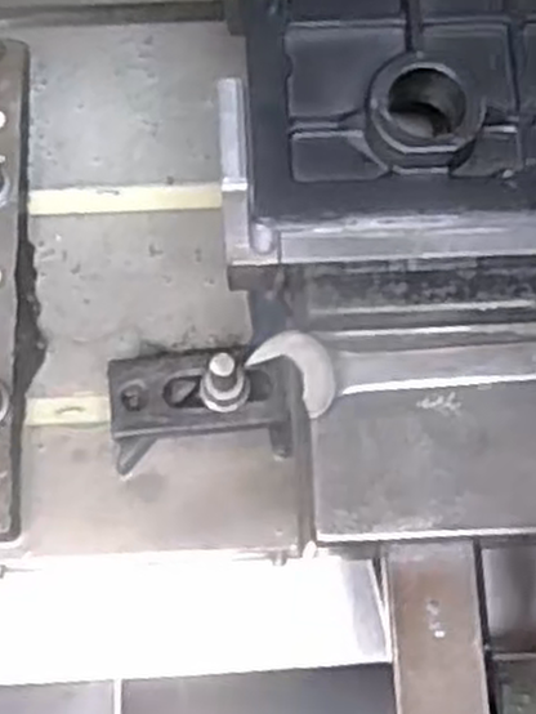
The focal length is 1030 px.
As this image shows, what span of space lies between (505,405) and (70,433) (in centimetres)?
31.2

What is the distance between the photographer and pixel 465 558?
54.5 cm

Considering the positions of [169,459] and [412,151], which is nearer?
[412,151]

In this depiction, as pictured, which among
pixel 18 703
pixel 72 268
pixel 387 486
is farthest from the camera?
pixel 18 703

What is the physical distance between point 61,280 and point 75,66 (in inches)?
6.45

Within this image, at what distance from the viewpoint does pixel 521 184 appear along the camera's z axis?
51.3 cm

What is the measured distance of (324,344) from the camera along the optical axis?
0.508m

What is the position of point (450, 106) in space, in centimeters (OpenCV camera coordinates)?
(9.2, -12.7, 51.7)

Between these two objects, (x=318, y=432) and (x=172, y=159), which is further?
(x=172, y=159)

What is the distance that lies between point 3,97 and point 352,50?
1.022 ft

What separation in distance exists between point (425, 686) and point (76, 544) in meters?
0.258

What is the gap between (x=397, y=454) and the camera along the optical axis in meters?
0.506

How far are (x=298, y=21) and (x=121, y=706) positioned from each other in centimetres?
59.3

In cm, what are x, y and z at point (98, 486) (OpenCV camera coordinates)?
(-11.2, 8.6, 68.4)

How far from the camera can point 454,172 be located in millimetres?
514

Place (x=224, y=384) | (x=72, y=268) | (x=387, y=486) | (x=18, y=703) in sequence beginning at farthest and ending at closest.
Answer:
(x=18, y=703)
(x=72, y=268)
(x=224, y=384)
(x=387, y=486)

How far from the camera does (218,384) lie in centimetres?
63.6

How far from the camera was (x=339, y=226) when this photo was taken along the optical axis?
20.13 inches

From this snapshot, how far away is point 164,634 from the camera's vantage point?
78.9 cm

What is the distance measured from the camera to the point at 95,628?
0.789 m

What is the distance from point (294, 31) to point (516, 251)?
0.530 ft

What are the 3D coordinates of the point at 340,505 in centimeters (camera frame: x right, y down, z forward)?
(3.6, 7.3, 50.3)

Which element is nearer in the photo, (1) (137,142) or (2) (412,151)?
(2) (412,151)
